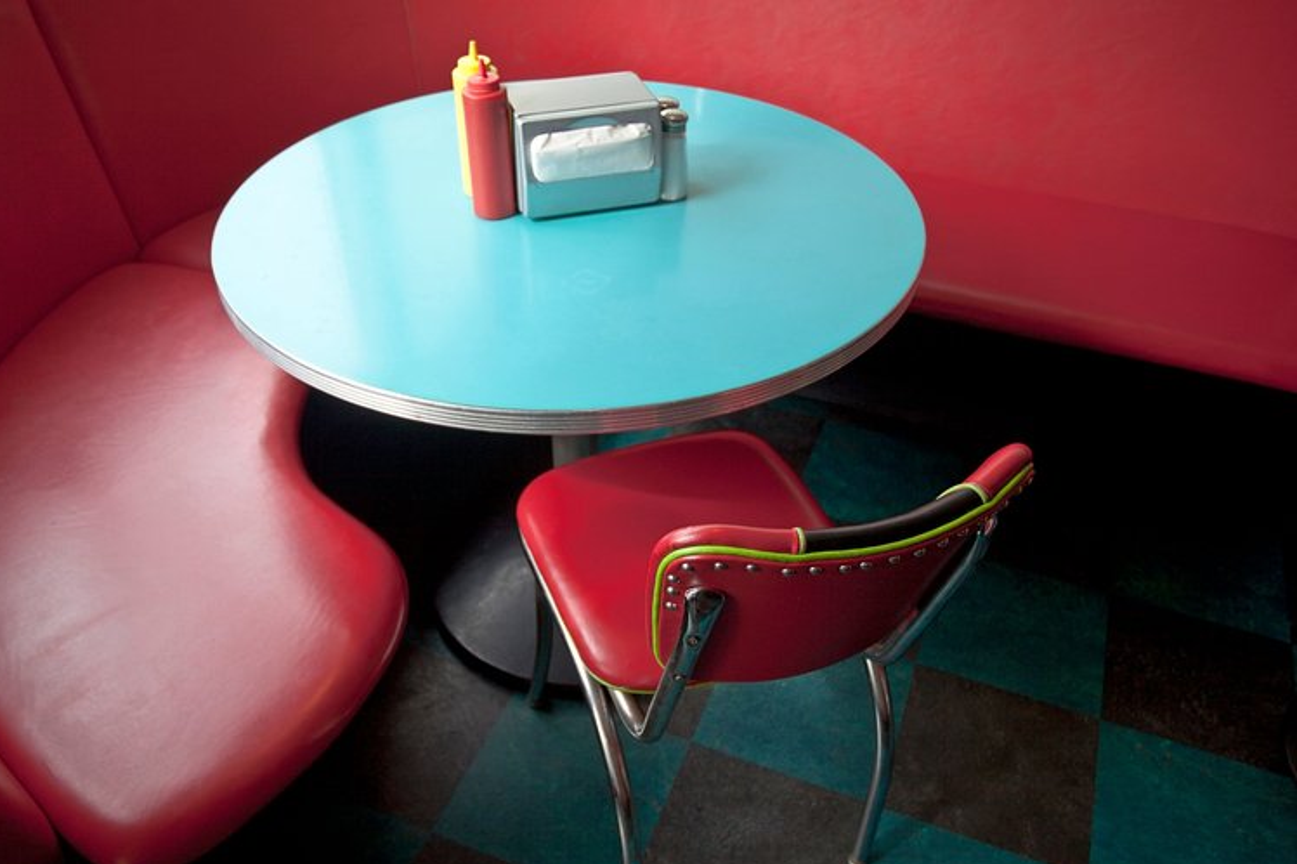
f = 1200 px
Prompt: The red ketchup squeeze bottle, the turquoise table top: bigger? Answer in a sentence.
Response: Judging true size, the larger of the red ketchup squeeze bottle and the turquoise table top is the turquoise table top.

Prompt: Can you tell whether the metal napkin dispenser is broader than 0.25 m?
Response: no

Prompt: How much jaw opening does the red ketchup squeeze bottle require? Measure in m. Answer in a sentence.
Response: To grasp the red ketchup squeeze bottle, the gripper must open about 0.05 m.

